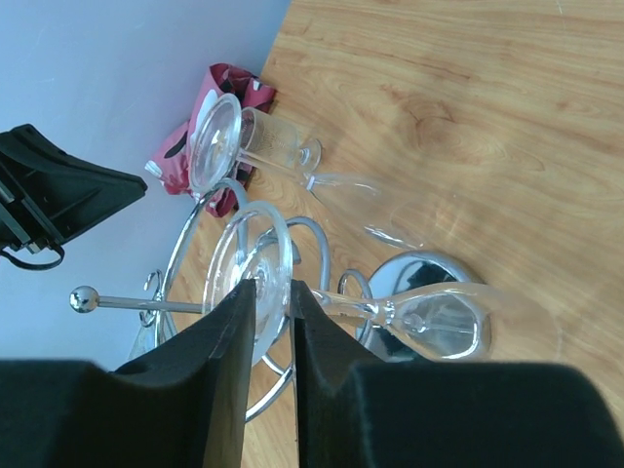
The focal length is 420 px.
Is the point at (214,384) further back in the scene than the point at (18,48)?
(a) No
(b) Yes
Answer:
(a) No
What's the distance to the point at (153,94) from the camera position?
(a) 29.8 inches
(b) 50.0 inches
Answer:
(a) 29.8 inches
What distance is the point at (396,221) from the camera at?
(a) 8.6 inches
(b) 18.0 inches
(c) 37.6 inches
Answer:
(b) 18.0 inches
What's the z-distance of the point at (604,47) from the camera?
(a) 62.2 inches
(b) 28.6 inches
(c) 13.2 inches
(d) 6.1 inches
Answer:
(c) 13.2 inches
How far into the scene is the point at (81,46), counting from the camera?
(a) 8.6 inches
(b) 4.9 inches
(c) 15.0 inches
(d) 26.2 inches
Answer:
(d) 26.2 inches
